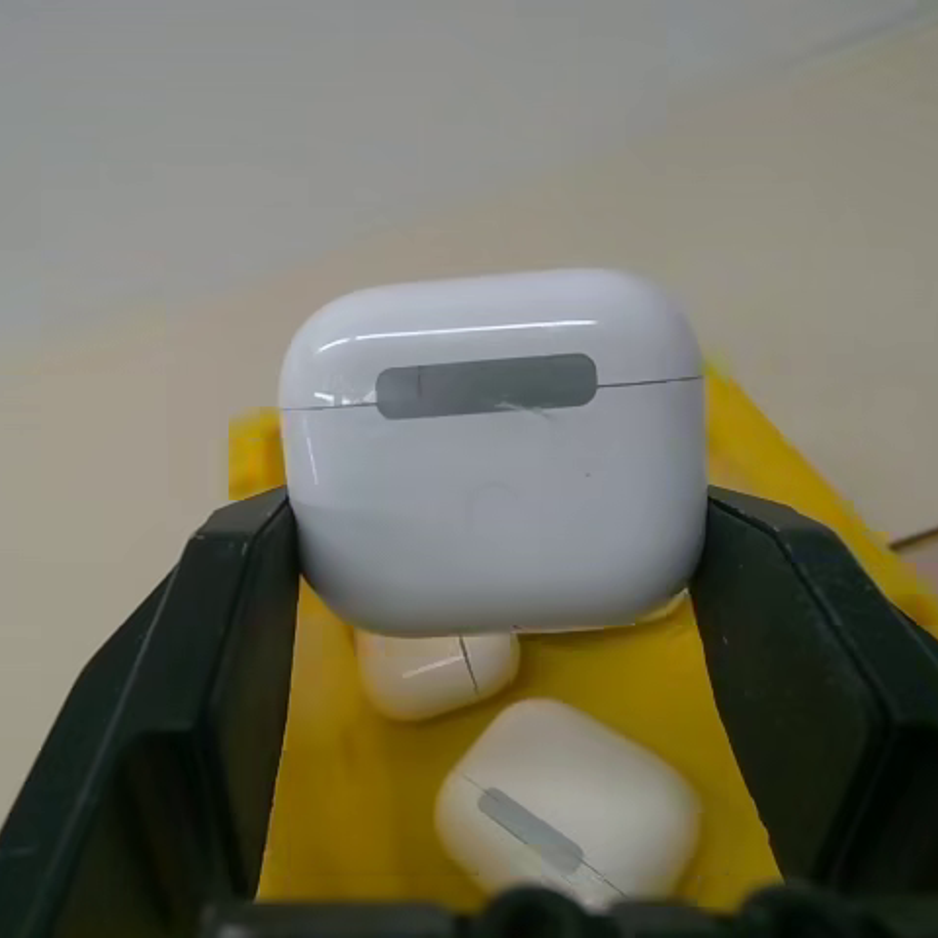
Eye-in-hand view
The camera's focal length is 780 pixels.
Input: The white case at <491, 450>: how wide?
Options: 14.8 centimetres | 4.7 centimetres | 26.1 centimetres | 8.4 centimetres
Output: 4.7 centimetres
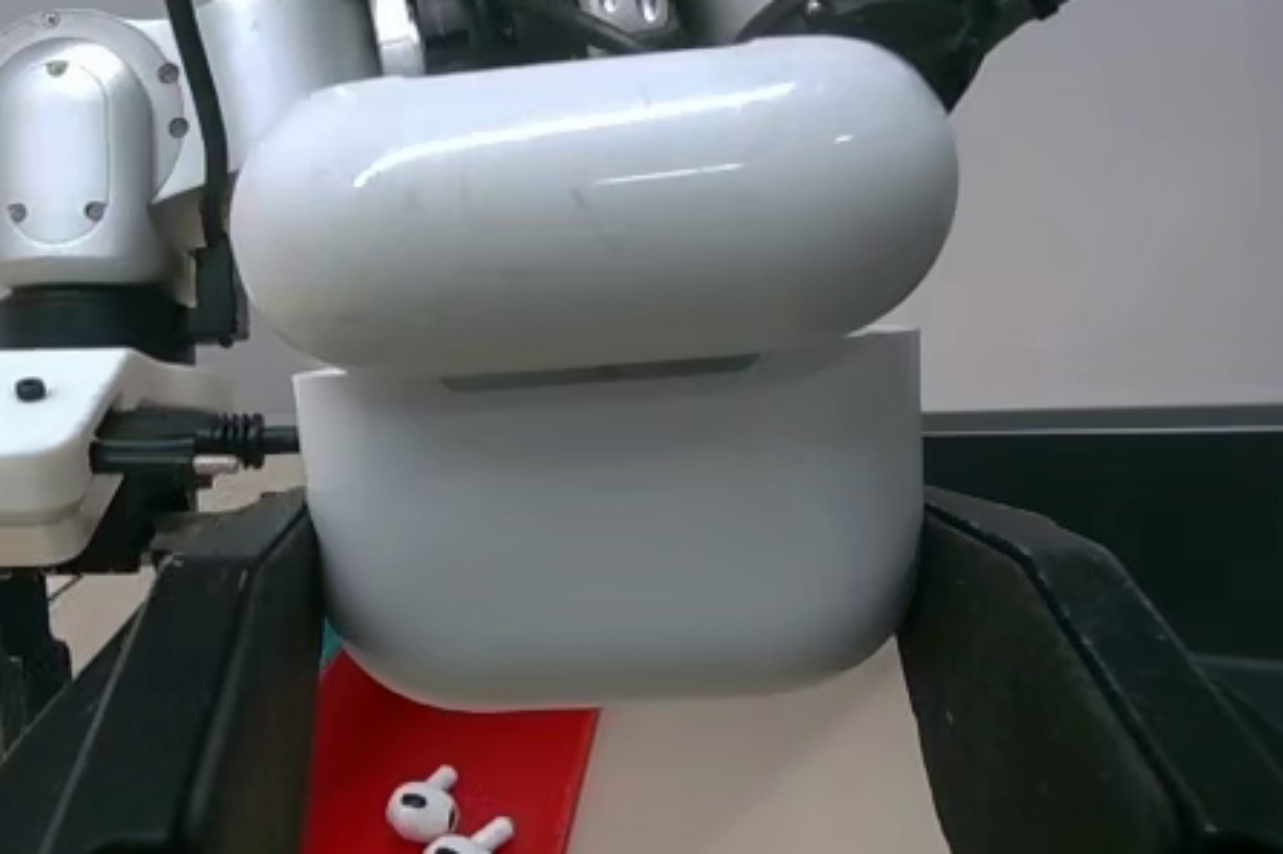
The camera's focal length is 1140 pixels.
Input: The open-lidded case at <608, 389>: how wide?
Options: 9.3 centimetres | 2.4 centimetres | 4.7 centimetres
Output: 4.7 centimetres
